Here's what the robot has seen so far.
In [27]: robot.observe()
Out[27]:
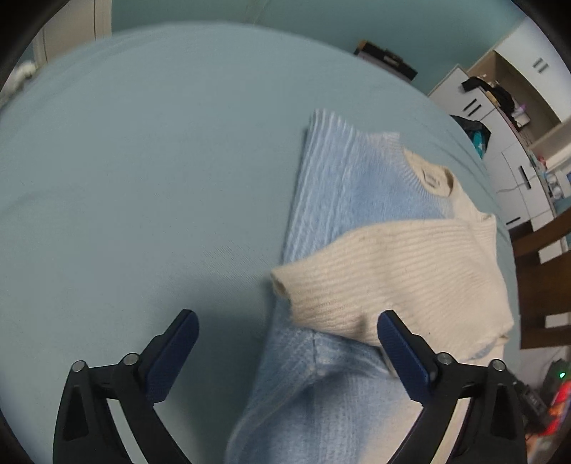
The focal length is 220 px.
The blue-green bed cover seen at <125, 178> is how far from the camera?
roughly 14.5 cm
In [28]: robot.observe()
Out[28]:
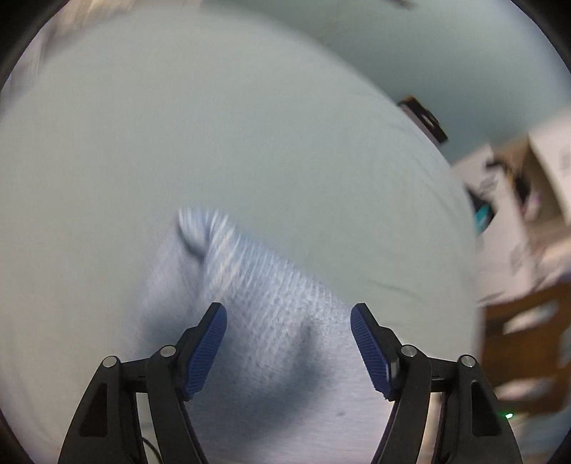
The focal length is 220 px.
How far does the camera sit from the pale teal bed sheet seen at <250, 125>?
roughly 26.1 cm
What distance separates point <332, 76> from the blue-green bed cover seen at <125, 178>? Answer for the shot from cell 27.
roughly 37.1 cm
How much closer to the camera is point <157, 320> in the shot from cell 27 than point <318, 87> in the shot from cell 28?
26.8 cm
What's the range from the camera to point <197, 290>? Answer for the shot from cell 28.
roughly 16.4 cm
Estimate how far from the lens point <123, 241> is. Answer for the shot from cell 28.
roughly 15.4 cm
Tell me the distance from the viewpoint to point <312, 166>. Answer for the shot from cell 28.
roughly 28.4 cm
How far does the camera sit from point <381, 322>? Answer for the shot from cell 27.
roughly 10.2 cm
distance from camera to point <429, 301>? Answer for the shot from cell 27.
roughly 18.9 cm
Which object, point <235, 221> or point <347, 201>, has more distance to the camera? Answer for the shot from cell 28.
point <347, 201>
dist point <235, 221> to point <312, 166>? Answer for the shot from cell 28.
roughly 14.0 cm
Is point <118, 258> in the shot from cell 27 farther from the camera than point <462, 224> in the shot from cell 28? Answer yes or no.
no
